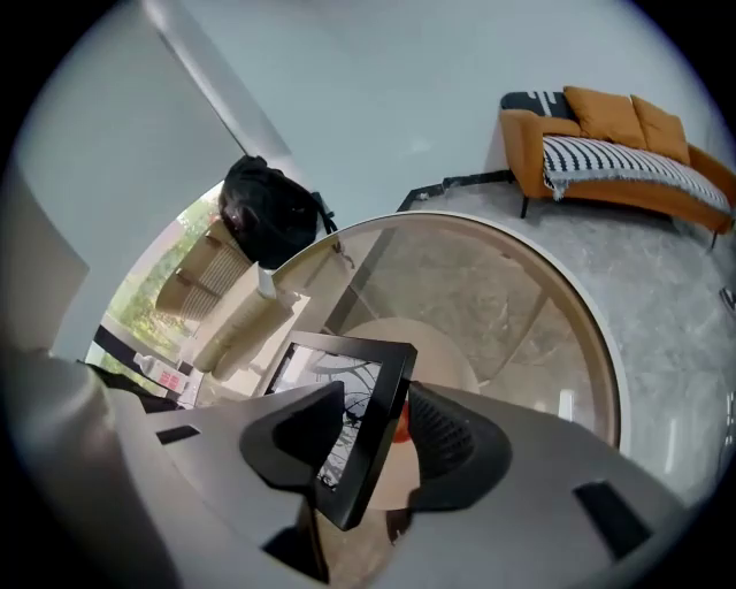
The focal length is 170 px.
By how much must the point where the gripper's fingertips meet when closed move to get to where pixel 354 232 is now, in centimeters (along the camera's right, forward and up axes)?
(-3.0, 26.4, 18.9)

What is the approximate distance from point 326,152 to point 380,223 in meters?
0.65

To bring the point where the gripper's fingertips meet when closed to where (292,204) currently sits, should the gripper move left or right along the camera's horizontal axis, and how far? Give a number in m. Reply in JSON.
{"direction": "left", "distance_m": 0.241}

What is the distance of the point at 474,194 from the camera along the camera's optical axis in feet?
3.66

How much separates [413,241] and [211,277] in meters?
0.58

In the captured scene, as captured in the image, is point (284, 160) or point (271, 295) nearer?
point (271, 295)

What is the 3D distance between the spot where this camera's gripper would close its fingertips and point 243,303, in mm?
268

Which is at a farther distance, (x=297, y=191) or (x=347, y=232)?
(x=297, y=191)

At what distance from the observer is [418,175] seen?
1.35 m

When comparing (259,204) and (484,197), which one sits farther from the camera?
(484,197)

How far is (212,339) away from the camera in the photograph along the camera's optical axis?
25.1 cm

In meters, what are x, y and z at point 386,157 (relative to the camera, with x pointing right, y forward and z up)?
(0.112, 1.078, 1.006)

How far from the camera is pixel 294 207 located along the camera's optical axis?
0.50 metres

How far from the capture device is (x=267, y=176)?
0.38 metres

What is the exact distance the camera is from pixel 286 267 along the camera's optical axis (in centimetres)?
40.6

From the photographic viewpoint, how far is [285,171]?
61.1 cm

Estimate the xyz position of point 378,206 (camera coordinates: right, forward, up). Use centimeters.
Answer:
(4.6, 103.1, 55.7)

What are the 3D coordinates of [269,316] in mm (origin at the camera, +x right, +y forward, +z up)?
(-190, 297, -41)

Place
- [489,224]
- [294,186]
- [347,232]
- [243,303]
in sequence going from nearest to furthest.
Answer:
[489,224]
[243,303]
[347,232]
[294,186]

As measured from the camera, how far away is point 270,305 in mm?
288

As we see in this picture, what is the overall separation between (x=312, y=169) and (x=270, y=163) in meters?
0.20

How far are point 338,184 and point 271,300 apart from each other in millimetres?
704

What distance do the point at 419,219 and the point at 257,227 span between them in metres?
0.45

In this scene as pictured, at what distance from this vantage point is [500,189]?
1014 millimetres

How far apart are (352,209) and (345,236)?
1.795 ft

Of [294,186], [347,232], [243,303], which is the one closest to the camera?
[243,303]
